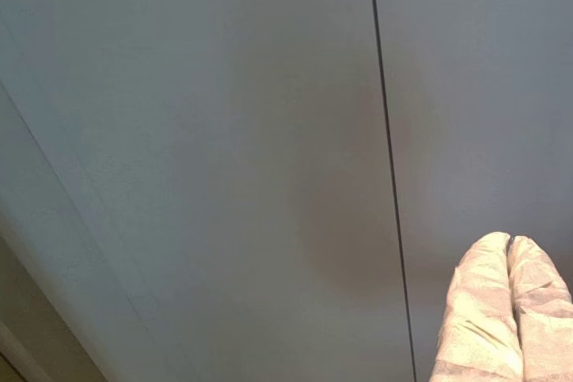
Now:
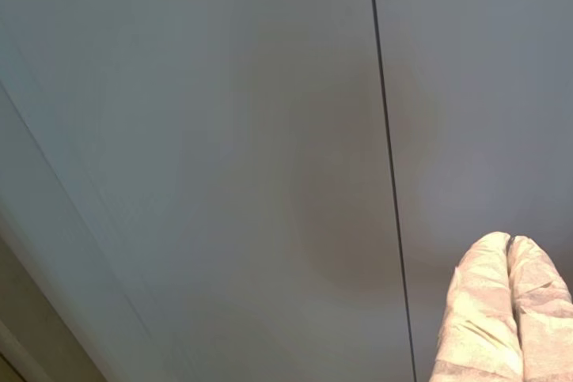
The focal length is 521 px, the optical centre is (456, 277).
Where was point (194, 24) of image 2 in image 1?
[193, 24]
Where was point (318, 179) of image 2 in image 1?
[318, 180]
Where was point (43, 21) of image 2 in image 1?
[43, 22]
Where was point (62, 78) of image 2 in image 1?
[61, 79]
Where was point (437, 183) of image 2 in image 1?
[437, 183]
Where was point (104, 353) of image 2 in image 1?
[104, 354]
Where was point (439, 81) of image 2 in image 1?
[439, 82]
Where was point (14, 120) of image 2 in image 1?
[14, 120]
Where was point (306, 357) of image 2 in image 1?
[306, 357]
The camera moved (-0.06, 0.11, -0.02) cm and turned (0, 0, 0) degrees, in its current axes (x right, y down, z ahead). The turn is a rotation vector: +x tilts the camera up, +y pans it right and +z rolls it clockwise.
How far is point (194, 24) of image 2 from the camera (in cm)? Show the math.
In image 1: (193, 24)
Lens distortion: small
Corrected for the turn = (193, 24) rotated by (0, 0, 0) degrees = (193, 24)
Shift in x = 193 - 194 = -1 px, too small to triangulate
Depth: about 60.3 cm
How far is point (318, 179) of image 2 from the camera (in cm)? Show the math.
In image 1: (318, 180)
Lens distortion: small
Corrected for the turn = (318, 180) rotated by (0, 0, 0) degrees = (318, 180)
Shift in y = 180 - 179 = 1 px, too small to triangulate
Depth: about 73.5 cm
